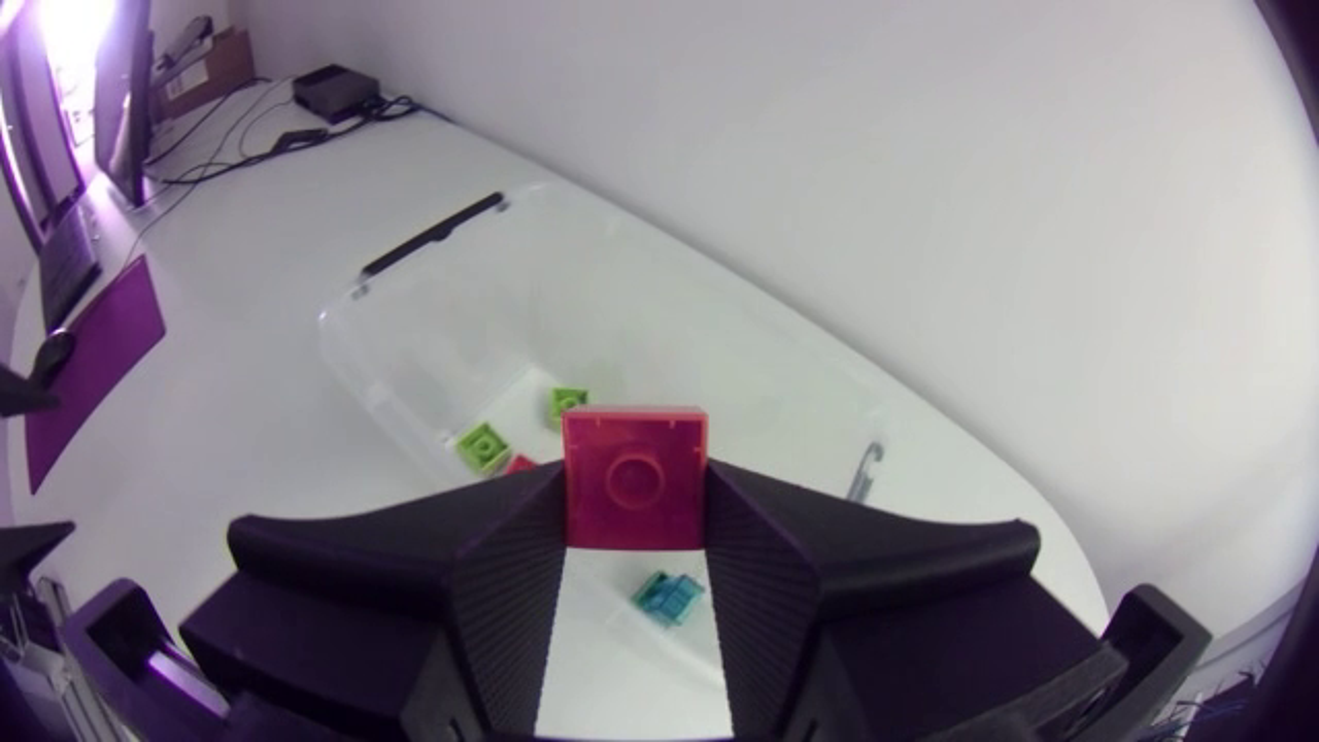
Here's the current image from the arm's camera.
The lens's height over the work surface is 0.356m.
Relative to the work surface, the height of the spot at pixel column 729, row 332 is 0.154m.
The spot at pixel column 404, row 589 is 0.310m above the work surface.
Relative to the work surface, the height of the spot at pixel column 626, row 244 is 0.169m.
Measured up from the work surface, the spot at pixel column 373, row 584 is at 0.310m.
